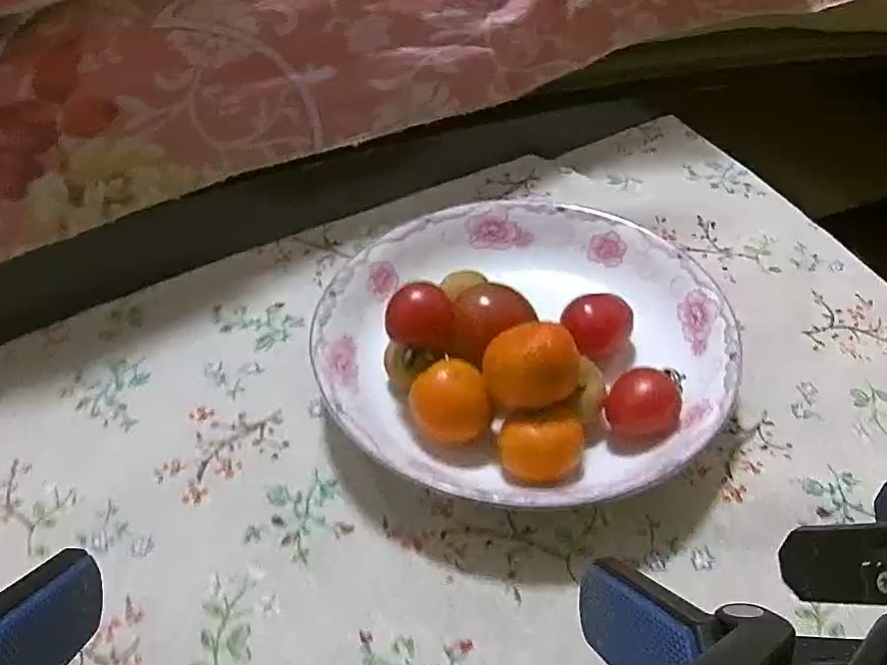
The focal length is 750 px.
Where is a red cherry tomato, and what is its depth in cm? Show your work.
Pixel: (599, 323)
Edges: (583, 296), (619, 350)
Size in the image = √((619 - 583)² + (350 - 296)²) = 65 px
Physical size ≈ 2.8 cm
Distance = focal length · physical size / size in the image = 750 · 2.8 / 65 = 32.3 cm
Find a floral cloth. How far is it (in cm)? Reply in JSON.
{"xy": [300, 606], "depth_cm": 26.1}
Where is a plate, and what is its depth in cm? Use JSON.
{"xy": [555, 255], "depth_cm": 35.6}
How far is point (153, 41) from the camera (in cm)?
33.1
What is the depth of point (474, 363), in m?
0.295
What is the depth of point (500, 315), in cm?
29.2
